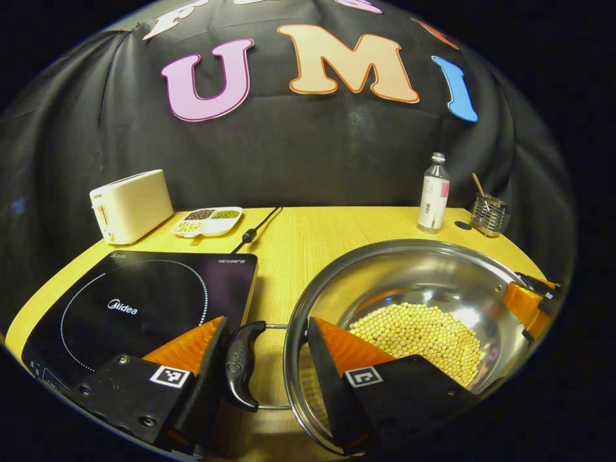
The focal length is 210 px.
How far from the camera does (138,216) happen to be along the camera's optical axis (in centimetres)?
35.1

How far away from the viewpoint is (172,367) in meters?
0.06

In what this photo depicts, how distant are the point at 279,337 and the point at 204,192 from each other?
0.52 m

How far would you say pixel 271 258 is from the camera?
315 mm

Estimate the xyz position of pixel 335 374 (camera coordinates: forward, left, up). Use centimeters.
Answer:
(7.1, -1.7, -7.3)

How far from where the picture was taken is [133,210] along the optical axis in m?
0.33

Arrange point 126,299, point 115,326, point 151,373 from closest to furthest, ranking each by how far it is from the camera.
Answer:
point 151,373, point 115,326, point 126,299

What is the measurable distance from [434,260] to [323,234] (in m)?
0.23

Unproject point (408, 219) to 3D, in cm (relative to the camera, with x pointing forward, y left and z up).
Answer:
(46.5, -25.1, 3.3)

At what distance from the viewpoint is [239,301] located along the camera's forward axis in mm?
167

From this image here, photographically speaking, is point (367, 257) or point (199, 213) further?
point (199, 213)

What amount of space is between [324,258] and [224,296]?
0.588 feet

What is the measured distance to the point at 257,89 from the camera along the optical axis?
0.40 m

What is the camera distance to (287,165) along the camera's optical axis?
1.644ft

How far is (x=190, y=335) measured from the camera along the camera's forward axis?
0.09 meters

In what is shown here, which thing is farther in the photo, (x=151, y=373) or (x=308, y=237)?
(x=308, y=237)

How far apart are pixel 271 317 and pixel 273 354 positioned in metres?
0.05

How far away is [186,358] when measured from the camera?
0.07 meters

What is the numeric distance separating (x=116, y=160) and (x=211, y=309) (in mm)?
698

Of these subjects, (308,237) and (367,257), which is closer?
(367,257)

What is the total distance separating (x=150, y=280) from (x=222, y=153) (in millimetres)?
445

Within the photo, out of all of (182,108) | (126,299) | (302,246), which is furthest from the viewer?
(182,108)

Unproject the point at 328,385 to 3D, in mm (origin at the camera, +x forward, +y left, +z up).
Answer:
(66, -14, -76)
